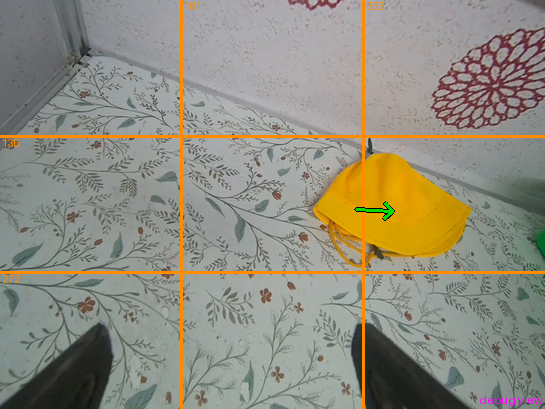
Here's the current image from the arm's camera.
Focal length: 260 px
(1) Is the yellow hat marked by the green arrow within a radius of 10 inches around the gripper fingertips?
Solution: no
